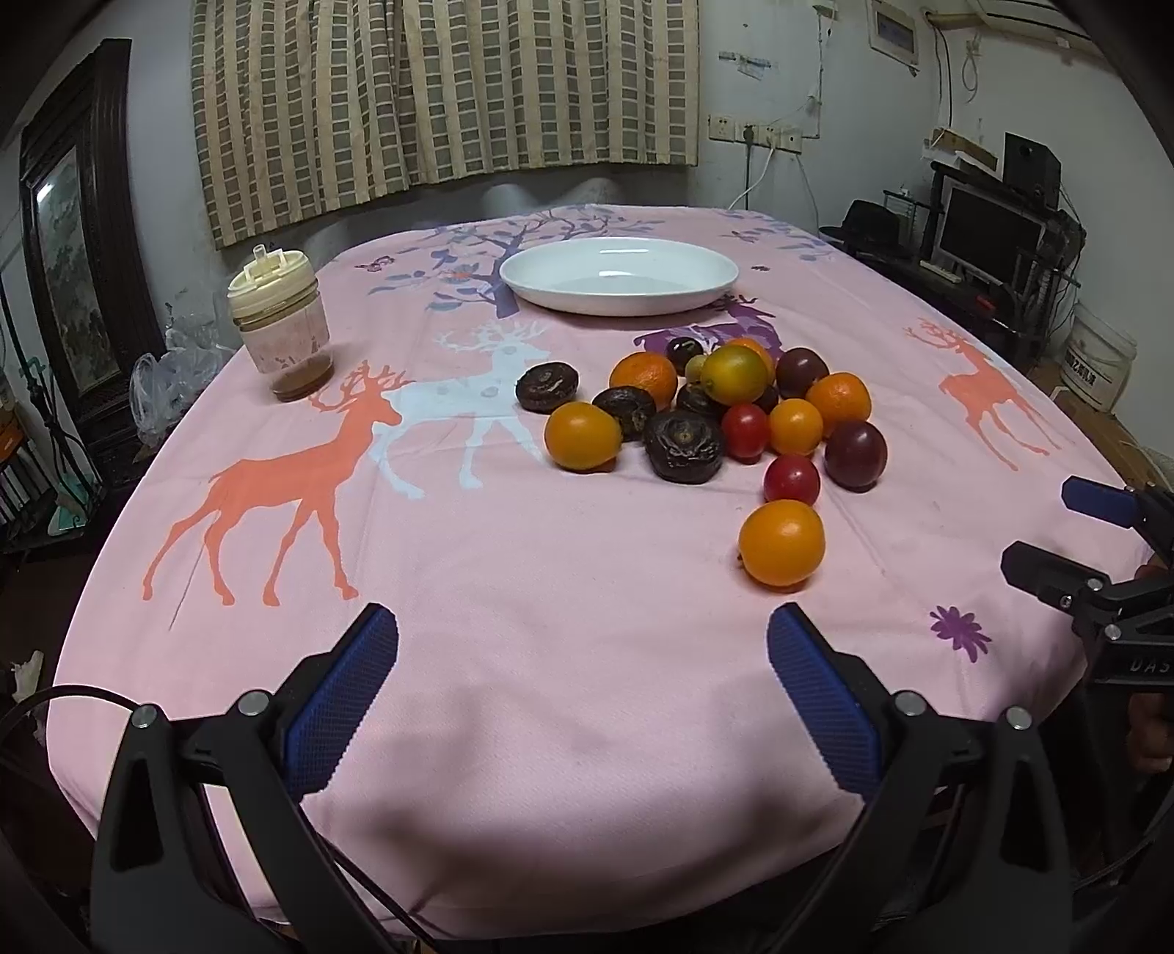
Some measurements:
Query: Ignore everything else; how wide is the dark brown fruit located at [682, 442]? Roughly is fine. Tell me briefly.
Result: Probably around 4 centimeters.
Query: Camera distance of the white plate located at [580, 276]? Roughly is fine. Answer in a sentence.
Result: That's 49 centimeters.
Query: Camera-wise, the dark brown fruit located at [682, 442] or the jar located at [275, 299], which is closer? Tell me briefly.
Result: Should be the dark brown fruit.
